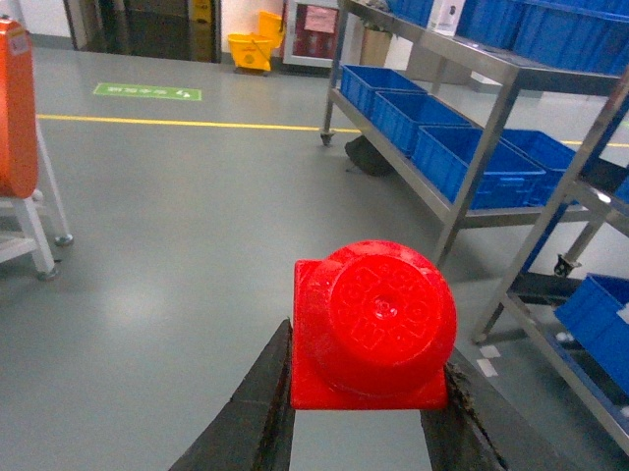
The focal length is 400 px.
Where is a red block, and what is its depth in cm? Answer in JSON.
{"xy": [379, 320], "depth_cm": 6.8}
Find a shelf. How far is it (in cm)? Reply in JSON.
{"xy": [472, 62], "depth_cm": 130.2}
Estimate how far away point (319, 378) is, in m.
0.08
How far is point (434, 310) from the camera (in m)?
0.07
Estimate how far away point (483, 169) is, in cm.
129.1
